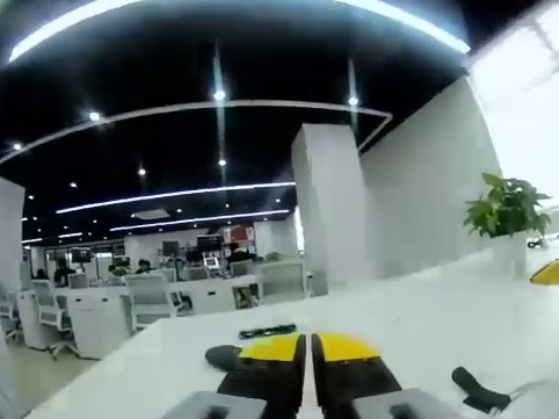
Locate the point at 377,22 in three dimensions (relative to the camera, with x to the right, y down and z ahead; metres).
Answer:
(0.751, -1.553, 1.453)

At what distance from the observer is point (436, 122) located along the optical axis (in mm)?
2056

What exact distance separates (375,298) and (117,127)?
10.671ft

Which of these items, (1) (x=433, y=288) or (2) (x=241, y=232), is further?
(2) (x=241, y=232)

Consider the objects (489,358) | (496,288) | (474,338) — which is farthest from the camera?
(496,288)

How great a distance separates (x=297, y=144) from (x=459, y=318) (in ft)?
8.800

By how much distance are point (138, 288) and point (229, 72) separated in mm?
2139

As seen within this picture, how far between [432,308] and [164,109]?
2735mm

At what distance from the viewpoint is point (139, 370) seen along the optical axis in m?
0.307

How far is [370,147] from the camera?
325.0 centimetres

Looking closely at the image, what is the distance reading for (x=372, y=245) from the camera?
2441mm

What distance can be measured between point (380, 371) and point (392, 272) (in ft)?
10.773

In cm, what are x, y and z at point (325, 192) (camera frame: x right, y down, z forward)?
(47.2, -18.1, 250.0)

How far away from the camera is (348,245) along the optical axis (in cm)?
240.8

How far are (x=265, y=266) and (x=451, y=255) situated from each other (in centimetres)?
184.1

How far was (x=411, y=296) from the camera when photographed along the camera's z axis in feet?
1.909

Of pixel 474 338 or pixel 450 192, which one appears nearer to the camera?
pixel 474 338

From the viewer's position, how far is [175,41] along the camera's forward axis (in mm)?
1544

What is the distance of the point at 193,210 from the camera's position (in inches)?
184.10

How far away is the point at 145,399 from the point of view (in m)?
0.220

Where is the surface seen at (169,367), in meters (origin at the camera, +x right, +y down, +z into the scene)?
(-0.201, 0.271, 0.333)

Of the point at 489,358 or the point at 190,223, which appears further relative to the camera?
the point at 190,223

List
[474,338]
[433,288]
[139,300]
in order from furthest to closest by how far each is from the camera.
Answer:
1. [139,300]
2. [433,288]
3. [474,338]
